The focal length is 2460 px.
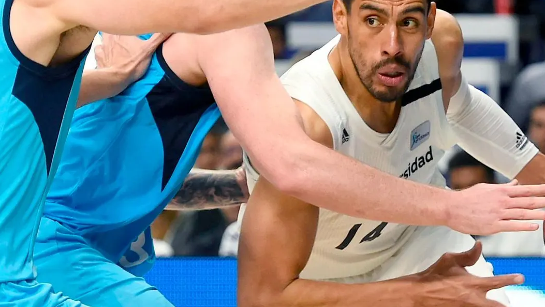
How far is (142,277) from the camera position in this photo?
7990 millimetres

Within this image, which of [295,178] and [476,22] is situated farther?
[476,22]

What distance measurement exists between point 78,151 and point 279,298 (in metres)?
0.76

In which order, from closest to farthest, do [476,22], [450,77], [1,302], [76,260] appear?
[1,302]
[76,260]
[450,77]
[476,22]

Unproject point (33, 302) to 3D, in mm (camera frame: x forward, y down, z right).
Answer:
(5657, 342, -549)

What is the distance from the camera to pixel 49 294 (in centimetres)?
577

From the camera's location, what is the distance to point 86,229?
23.0 feet

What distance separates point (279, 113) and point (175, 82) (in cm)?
67

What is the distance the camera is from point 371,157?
317 inches

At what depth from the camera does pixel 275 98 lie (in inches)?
254

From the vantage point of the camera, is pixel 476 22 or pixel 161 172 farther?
pixel 476 22

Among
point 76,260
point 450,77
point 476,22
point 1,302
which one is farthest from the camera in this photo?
point 476,22

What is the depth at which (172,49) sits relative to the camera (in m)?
7.02

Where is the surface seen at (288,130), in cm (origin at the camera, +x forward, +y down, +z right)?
(639, -6, 4)

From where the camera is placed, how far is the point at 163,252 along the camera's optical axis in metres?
13.3

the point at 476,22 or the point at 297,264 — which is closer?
the point at 297,264

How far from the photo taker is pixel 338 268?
8467 millimetres

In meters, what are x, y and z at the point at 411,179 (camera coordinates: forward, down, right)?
(8.37, 0.09, 0.47)

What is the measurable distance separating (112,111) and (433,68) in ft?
5.28

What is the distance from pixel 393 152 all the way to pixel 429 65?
0.37 m

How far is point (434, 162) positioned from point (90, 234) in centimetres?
193

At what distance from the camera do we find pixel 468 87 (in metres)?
8.87

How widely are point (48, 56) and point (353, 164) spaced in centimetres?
100
